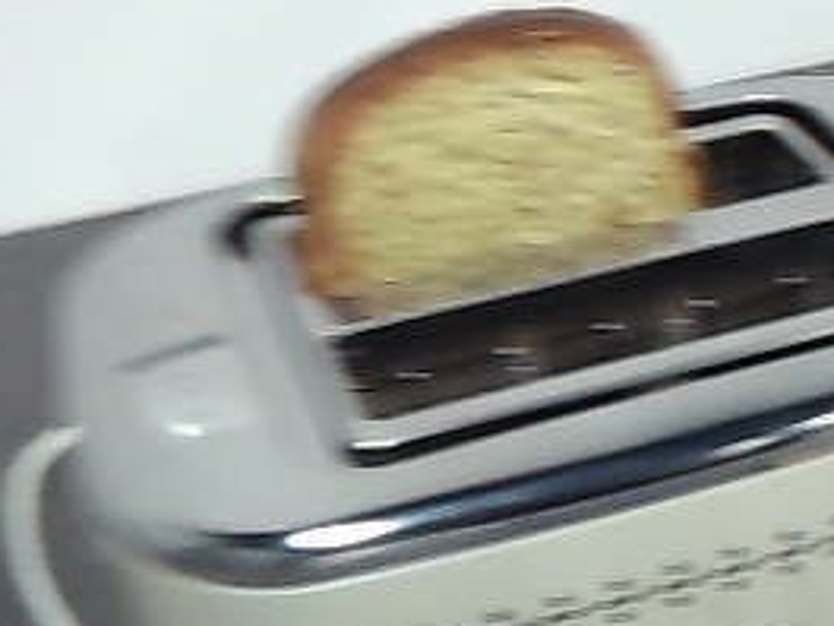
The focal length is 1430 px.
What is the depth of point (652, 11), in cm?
79.3
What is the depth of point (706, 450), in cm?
28.7
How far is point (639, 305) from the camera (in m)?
0.343
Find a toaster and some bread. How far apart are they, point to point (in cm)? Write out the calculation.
Toaster: pixel (750, 491), depth ≈ 29.1 cm
Bread: pixel (513, 150), depth ≈ 34.8 cm
Difference across the image ≈ 9.6 cm
Depth difference = 34.8 - 29.1 = 5.7 cm
Straight-line distance = √(difference across the image² + depth difference²) = √(9.6² + 5.7²) = 11.2 cm
